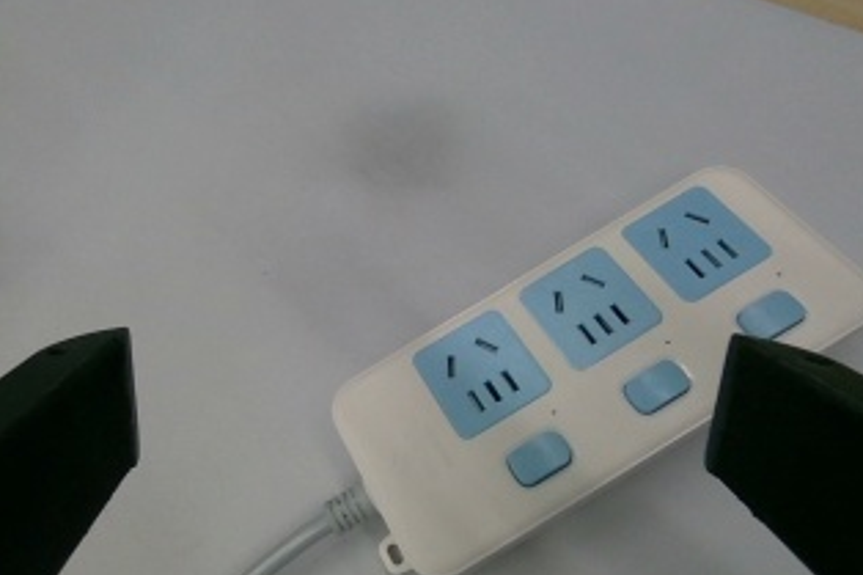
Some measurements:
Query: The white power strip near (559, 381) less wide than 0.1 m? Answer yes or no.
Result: Yes.
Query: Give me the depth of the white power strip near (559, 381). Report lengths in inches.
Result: 7.4 in.
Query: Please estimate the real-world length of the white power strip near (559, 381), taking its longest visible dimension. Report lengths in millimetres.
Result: 163 mm.
